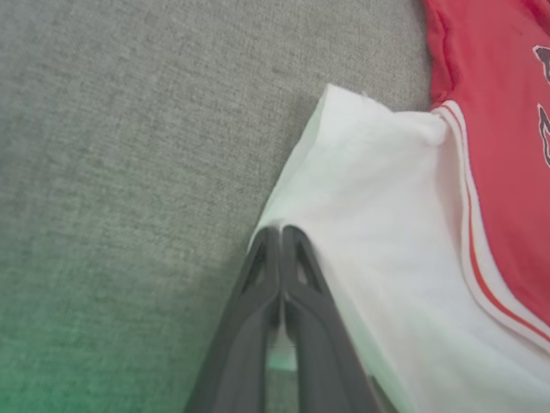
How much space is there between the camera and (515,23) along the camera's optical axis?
19.9cm

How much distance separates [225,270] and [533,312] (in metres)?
0.13

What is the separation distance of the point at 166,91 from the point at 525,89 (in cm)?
19.0

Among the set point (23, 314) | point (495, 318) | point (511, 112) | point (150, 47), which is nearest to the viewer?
point (23, 314)

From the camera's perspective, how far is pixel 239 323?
0.07 meters

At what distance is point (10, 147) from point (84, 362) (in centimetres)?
4.8

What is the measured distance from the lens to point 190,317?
0.285 feet

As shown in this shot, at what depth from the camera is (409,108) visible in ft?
0.45

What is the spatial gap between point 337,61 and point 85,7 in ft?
0.26

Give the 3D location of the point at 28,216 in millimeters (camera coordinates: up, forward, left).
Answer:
(-2, 76, 52)

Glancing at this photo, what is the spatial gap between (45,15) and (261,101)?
0.06m

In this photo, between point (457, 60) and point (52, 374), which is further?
point (457, 60)

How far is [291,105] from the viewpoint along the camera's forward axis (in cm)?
11.0

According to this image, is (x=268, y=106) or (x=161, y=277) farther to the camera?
(x=268, y=106)

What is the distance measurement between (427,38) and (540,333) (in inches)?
5.19

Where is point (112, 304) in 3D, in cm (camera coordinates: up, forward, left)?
(-2.1, 8.0, 3.6)

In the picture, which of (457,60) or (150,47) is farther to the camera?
(457,60)

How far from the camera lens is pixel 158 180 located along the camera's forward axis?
88 mm

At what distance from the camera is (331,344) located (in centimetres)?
6.6

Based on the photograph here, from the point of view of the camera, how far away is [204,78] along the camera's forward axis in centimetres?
9.9

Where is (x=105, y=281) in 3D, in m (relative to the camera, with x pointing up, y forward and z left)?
(-0.016, 0.080, 0.037)

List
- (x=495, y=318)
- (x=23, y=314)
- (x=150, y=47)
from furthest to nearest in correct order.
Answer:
1. (x=495, y=318)
2. (x=150, y=47)
3. (x=23, y=314)

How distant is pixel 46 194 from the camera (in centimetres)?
7.8
